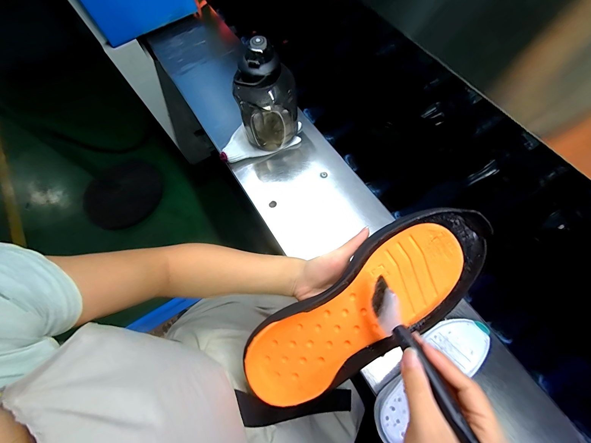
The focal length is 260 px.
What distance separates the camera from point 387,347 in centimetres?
29.2

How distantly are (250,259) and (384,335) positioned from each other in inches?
7.46

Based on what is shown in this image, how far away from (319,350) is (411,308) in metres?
0.119

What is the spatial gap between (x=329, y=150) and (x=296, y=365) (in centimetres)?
46.7

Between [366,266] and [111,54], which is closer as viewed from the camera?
[366,266]

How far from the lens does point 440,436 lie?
185 millimetres

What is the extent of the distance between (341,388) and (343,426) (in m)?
0.054

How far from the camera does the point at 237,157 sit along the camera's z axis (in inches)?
23.61

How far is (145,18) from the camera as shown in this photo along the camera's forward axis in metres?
0.973

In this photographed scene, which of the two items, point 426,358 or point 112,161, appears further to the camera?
point 112,161

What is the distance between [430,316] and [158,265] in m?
0.321

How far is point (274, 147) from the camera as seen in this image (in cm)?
60.7

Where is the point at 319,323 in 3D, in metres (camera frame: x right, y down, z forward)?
(0.029, 0.122, 0.310)

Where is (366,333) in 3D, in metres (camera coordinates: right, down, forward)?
(0.084, 0.132, 0.303)

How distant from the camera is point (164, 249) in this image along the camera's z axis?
1.111ft

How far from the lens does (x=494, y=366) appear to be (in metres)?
0.452

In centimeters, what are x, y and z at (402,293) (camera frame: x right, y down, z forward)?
(12.5, 8.4, 30.1)

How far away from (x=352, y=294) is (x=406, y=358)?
0.095 m

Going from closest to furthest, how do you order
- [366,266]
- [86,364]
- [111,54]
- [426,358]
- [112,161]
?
[86,364] < [426,358] < [366,266] < [111,54] < [112,161]

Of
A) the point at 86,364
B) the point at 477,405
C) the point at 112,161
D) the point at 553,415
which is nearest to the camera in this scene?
the point at 86,364

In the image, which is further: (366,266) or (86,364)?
(366,266)

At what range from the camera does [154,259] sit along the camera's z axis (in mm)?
312

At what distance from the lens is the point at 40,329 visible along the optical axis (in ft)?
0.561
